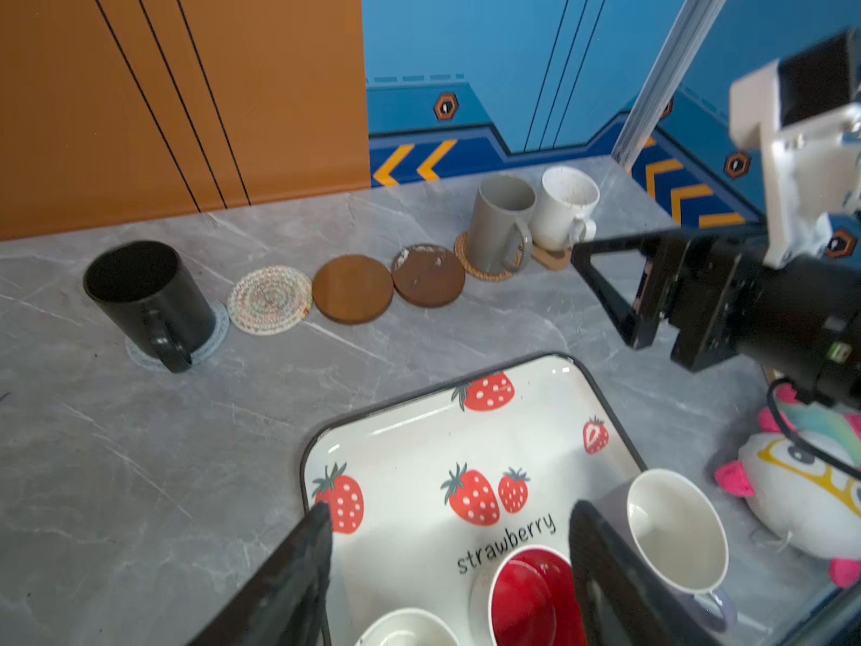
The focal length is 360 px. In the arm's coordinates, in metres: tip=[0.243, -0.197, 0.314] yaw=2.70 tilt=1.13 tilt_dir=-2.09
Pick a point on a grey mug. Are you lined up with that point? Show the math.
Grey mug: at (495, 225)
Going straight down, the gripper lands at: (396, 590)
Offset right in the image ≈ 0.095 m
Offset up in the image ≈ 0.365 m
Image right, in the arm's axes = (cos(yaw), sin(yaw)) = (cos(2.70), sin(2.70)) = (-0.904, 0.427)
Image up, in the arm's axes = (-sin(yaw), cos(yaw)) = (-0.427, -0.904)
Move = offset right · image right + offset up · image up = 0.095 · (-0.904, 0.427) + 0.365 · (-0.427, -0.904) = (-0.242, -0.289) m
New position = tip + move = (0.243, -0.197) + (-0.242, -0.289) = (0.001, -0.486) m
Length of the move = √((-0.242)² + (-0.289)²) = 0.377 m
Lined up (within 0.02 m)? 0.377 ≥ 0.02, so no
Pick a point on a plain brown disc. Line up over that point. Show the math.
Plain brown disc: at (352, 288)
Going straight down, the gripper lands at: (396, 590)
Offset right in the image ≈ -0.087 m
Offset up in the image ≈ 0.316 m
Image right, in the arm's axes = (cos(yaw), sin(yaw)) = (cos(2.70), sin(2.70)) = (-0.904, 0.427)
Image up, in the arm's axes = (-sin(yaw), cos(yaw)) = (-0.427, -0.904)
Move = offset right · image right + offset up · image up = -0.087 · (-0.904, 0.427) + 0.316 · (-0.427, -0.904) = (-0.056, -0.323) m
New position = tip + move = (0.243, -0.197) + (-0.056, -0.323) = (0.187, -0.520) m
Length of the move = √((-0.056)² + (-0.323)²) = 0.328 m
Already lined up (within 0.02 m)? 0.328 ≥ 0.02, so no
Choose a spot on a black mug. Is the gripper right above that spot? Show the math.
Black mug: at (162, 299)
Going straight down, the gripper lands at: (396, 590)
Offset right in the image ≈ -0.248 m
Offset up in the image ≈ 0.214 m
Image right, in the arm's axes = (cos(yaw), sin(yaw)) = (cos(2.70), sin(2.70)) = (-0.904, 0.427)
Image up, in the arm's axes = (-sin(yaw), cos(yaw)) = (-0.427, -0.904)
Move = offset right · image right + offset up · image up = -0.248 · (-0.904, 0.427) + 0.214 · (-0.427, -0.904) = (0.133, -0.299) m
New position = tip + move = (0.243, -0.197) + (0.133, -0.299) = (0.376, -0.496) m
Length of the move = √(0.133² + (-0.299)²) = 0.327 m
Lined up (within 0.02 m)? 0.327 ≥ 0.02, so no
